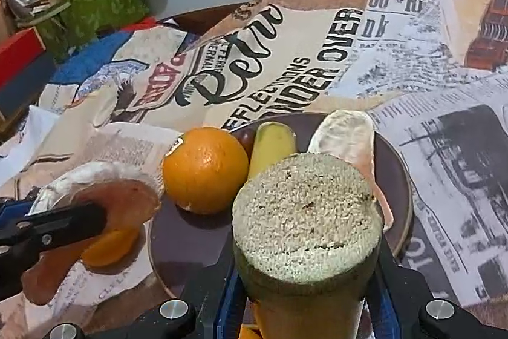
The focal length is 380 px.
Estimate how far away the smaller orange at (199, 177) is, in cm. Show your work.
Real size ≈ 6.5 cm
Endpoints: (181, 207), (227, 132)
Size in the image = √((227 − 181)² + (207 − 132)²) = 88 px
Distance = focal length × real size ÷ size in the image = 380 × 6.5 ÷ 88 = 28.1 cm
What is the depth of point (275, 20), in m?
0.571
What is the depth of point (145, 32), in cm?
103.8
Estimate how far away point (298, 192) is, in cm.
9.6
